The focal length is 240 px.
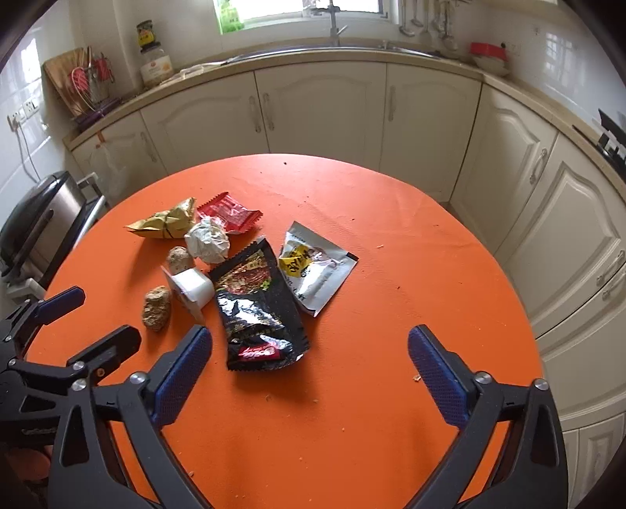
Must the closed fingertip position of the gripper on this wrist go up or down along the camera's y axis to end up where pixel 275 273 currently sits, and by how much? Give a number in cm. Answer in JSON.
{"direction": "up", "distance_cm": 2.6}

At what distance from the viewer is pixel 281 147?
28.99 inches

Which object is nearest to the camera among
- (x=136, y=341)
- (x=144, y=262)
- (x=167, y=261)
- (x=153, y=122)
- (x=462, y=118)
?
(x=136, y=341)

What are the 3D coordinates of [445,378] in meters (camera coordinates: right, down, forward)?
(0.049, 0.043, 0.068)

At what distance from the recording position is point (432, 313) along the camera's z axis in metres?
0.133

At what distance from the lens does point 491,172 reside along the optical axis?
2.144 feet

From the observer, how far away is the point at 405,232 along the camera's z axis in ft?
0.569

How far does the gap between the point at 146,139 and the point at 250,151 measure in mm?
378

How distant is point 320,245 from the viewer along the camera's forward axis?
169 mm

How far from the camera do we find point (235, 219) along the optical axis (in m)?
0.183

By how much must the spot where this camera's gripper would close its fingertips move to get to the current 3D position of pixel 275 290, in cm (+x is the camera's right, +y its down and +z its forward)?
(-1.9, -1.7, 1.0)

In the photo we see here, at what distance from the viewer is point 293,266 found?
0.477 ft

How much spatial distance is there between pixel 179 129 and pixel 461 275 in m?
0.820

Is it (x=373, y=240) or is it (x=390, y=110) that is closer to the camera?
(x=373, y=240)

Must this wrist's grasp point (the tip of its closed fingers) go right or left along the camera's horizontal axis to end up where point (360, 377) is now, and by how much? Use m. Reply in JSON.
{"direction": "right", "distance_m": 0.028}

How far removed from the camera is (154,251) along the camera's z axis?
0.186 meters

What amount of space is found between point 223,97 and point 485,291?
75.4 centimetres

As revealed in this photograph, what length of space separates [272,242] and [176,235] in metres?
0.087

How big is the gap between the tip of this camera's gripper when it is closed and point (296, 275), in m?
0.030

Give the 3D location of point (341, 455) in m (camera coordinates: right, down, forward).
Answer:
(0.017, 0.101, 0.091)

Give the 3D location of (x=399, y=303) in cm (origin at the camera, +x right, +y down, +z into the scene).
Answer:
(5.7, 2.9, 14.0)

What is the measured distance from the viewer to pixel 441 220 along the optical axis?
17.8cm

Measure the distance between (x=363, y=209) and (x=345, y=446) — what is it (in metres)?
0.169

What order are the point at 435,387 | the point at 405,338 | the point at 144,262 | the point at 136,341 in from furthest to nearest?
the point at 144,262 > the point at 405,338 > the point at 136,341 > the point at 435,387

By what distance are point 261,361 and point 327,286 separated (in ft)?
0.197

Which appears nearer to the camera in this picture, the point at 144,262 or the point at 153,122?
the point at 144,262
